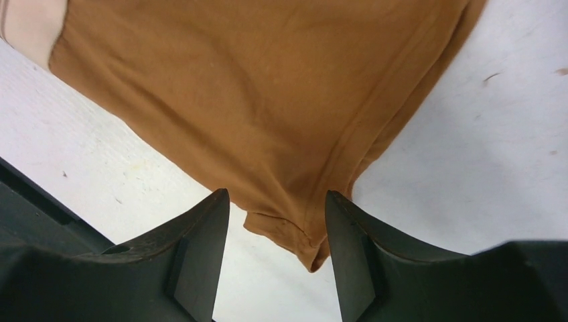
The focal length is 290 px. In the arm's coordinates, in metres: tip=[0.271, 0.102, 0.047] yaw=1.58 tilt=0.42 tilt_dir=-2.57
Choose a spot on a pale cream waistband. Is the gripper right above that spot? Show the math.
Pale cream waistband: at (32, 18)
Where the gripper would land: (290, 161)
Offset right in the image ≈ -0.162 m
Offset up in the image ≈ 0.076 m
Image right, in the arm's axes = (cos(yaw), sin(yaw)) = (cos(1.58), sin(1.58)) = (-0.009, 1.000)
Image up, in the arm's axes = (-sin(yaw), cos(yaw)) = (-1.000, -0.009)
Move = offset right × image right + offset up × image up = -0.162 × (-0.009, 1.000) + 0.076 × (-1.000, -0.009) = (-0.075, -0.163) m
Goal = tip + move = (0.271, 0.102) + (-0.075, -0.163) = (0.196, -0.061) m
Distance to move = √((-0.075)² + (-0.163)²) = 0.179 m
Lined up (within 0.02 m)? 0.179 ≥ 0.02, so no
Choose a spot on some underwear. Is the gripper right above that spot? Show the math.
Underwear: at (270, 90)
Where the gripper would land: (290, 161)
Offset right in the image ≈ -0.012 m
Offset up in the image ≈ 0.042 m
Image right, in the arm's axes = (cos(yaw), sin(yaw)) = (cos(1.58), sin(1.58)) = (-0.009, 1.000)
Image up, in the arm's axes = (-sin(yaw), cos(yaw)) = (-1.000, -0.009)
Move = offset right × image right + offset up × image up = -0.012 × (-0.009, 1.000) + 0.042 × (-1.000, -0.009) = (-0.042, -0.012) m
Goal = tip + move = (0.271, 0.102) + (-0.042, -0.012) = (0.229, 0.090) m
Distance to move = √((-0.042)² + (-0.012)²) = 0.044 m
Lined up (within 0.02 m)? 0.044 ≥ 0.02, so no
